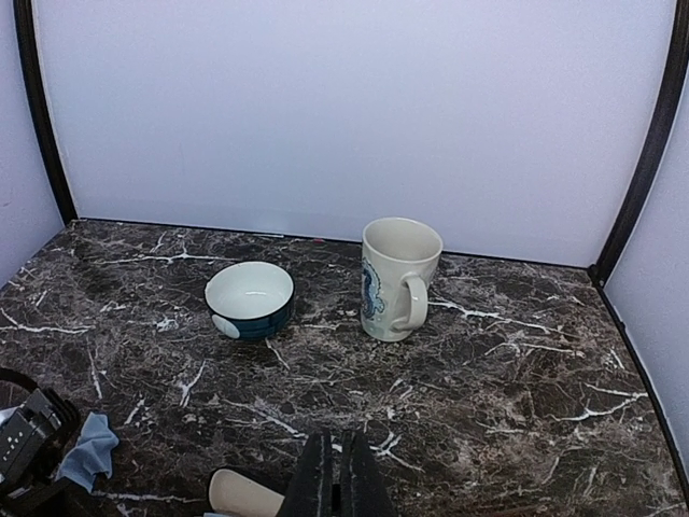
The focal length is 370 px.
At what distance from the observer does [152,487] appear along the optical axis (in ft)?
0.263

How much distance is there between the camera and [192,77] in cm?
53.7

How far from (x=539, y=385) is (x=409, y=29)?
523 millimetres

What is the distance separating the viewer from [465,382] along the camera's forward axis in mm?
417

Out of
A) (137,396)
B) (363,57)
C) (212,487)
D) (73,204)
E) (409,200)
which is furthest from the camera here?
(73,204)

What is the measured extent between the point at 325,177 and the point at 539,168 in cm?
37.2

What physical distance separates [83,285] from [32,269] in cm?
16.6

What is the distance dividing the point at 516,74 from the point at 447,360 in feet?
1.421

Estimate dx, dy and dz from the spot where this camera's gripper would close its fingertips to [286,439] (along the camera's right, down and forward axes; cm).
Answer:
(-5.0, 13.7, 26.0)

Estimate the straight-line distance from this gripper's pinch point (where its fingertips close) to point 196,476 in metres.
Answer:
0.305

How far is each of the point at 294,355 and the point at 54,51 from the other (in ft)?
2.438

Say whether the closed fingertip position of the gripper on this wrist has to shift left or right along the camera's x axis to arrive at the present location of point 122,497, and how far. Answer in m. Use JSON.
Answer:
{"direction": "left", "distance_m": 0.048}

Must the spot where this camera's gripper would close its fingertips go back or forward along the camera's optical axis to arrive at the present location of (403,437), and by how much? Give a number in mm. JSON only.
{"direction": "forward", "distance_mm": 266}

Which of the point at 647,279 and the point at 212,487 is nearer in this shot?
the point at 212,487

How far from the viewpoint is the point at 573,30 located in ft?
1.337

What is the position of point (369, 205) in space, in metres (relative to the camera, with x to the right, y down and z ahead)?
(0.062, -0.095, 0.641)

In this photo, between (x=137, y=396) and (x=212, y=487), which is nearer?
(x=212, y=487)

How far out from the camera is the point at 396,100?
527 mm

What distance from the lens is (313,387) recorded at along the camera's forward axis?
0.411m

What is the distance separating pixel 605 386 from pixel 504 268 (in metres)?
0.275

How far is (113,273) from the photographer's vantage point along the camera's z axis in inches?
22.10

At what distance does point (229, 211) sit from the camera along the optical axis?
26.94 inches

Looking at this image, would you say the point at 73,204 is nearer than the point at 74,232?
No

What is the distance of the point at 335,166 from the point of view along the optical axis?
606 mm

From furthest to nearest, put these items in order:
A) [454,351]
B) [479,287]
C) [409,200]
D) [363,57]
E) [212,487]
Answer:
[409,200] → [479,287] → [363,57] → [454,351] → [212,487]

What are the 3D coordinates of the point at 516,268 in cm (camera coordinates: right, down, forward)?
(32.6, 1.7, 60.9)

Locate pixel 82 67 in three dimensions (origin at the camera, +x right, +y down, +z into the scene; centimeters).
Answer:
(-48.6, -37.0, 53.1)
